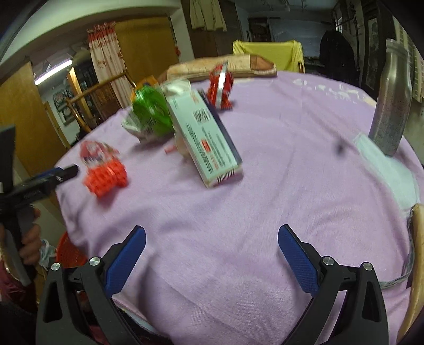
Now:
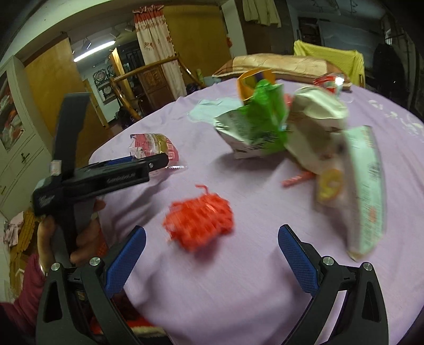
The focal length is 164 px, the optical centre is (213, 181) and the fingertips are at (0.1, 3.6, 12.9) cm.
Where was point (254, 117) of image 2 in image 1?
[138, 112]
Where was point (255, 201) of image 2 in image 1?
[146, 165]
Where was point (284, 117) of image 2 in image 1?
[166, 107]
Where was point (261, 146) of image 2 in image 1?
[150, 130]
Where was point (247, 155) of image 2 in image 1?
[147, 140]
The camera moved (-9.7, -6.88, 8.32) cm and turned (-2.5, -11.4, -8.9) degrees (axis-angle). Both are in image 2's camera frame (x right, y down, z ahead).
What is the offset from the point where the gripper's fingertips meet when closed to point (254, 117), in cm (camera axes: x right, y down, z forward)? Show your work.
Match in image 1: (138, 112)
Lens distortion: too large to triangulate
Depth by eye ≈ 16.0 cm
Right of the camera ≈ 4.3 cm
Down from the camera ≈ -6.7 cm
From the fingertips = (right, down, depth) - fingertips = (4.3, -6.7, 16.0) - (0.1, 3.6, 12.9) = (4.2, -10.3, 3.1) cm
Between the fingers? no
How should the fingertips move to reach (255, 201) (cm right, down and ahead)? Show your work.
Match in image 1: (146, 165)
Lens distortion: too large to triangulate
Depth by eye ≈ 17.4 cm
Right of the camera ≈ 4.6 cm
Down from the camera ≈ 2.2 cm
From the fingertips = (right, down, depth) - fingertips = (4.6, 2.2, 17.4) - (0.1, 3.6, 12.9) = (4.5, -1.4, 4.5) cm
Between the fingers? no
